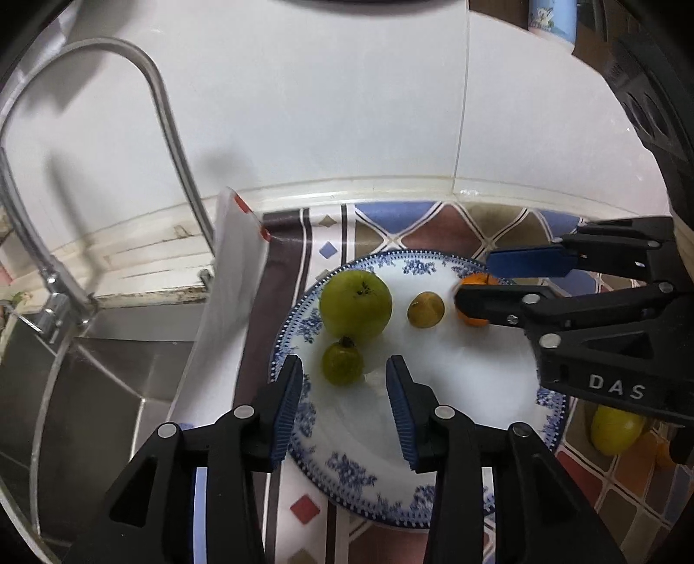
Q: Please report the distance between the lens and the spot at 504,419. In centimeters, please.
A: 14 cm
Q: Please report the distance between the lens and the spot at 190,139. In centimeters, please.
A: 19 cm
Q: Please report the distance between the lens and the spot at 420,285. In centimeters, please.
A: 22 cm
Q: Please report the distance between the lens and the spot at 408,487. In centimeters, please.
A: 12 cm
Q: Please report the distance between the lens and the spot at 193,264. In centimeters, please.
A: 27 cm
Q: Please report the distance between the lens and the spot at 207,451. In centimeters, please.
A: 6 cm
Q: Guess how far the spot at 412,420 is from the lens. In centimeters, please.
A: 7 cm
